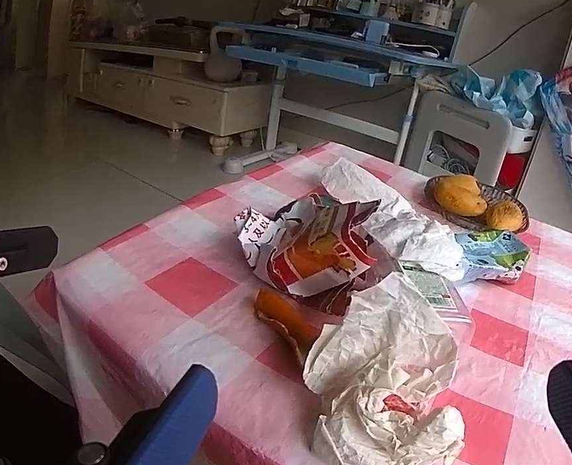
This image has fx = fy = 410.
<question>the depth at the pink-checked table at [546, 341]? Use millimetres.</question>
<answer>The depth is 283 millimetres.</answer>
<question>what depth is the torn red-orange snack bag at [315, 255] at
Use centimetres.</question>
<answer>27.2 centimetres, roughly.</answer>
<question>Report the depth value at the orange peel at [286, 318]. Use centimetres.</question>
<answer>26.5 centimetres.</answer>
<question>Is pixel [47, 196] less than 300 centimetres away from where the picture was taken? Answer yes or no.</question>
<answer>yes</answer>
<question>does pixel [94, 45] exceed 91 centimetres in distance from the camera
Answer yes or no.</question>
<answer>yes</answer>
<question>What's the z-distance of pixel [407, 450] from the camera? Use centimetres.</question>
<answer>Estimated at 17.6 centimetres.</answer>
